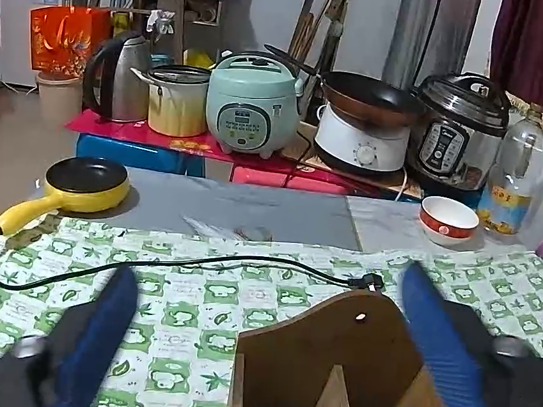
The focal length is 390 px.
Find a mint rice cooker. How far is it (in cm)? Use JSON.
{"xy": [251, 108], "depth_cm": 81.4}
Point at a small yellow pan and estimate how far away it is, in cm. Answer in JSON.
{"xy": [84, 184], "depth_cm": 60.4}
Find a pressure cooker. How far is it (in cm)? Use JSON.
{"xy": [458, 130], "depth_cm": 83.3}
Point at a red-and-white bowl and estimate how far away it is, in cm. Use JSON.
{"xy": [450, 221], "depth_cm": 66.6}
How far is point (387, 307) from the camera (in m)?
0.229
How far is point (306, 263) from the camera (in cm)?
56.9
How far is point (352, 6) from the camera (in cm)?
207.4
